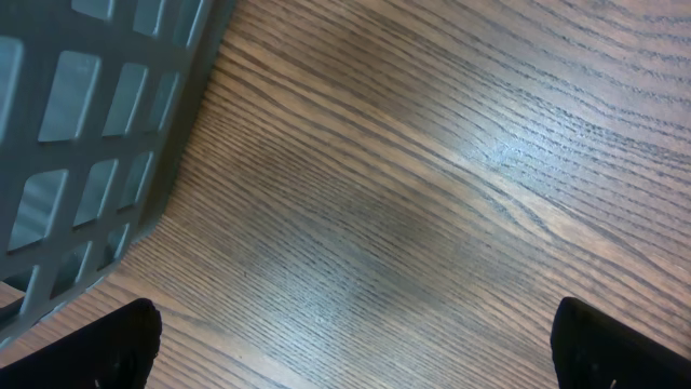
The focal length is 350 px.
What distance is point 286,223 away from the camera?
20.0cm

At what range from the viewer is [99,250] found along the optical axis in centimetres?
15.5

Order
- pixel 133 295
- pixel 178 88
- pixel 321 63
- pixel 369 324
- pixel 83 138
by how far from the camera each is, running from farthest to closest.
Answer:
pixel 133 295 > pixel 369 324 > pixel 321 63 > pixel 178 88 > pixel 83 138

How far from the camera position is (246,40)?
0.19 meters

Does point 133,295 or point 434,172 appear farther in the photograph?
point 133,295

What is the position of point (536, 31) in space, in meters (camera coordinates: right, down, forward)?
(0.089, -0.077, 0.163)

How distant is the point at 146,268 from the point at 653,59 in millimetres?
294

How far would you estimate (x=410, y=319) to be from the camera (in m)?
0.20

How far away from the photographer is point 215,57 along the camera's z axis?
0.19 metres

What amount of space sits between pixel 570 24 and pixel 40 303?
0.824ft

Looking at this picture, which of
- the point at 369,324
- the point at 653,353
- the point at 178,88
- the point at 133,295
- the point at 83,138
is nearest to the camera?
the point at 653,353

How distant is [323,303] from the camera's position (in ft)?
0.67

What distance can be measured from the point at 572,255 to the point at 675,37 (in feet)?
0.35

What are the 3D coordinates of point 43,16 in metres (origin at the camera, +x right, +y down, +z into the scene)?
(-0.071, -0.042, 0.081)

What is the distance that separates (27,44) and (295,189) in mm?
128

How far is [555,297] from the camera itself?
18.3cm

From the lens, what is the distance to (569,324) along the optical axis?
8.5 cm

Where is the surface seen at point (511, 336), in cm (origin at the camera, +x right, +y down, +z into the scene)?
(9.0, 7.7, 19.0)

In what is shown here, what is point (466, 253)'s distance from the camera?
186 mm

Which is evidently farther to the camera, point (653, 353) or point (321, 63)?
point (321, 63)

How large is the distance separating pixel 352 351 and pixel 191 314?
0.10 m

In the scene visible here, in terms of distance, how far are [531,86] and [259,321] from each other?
198mm
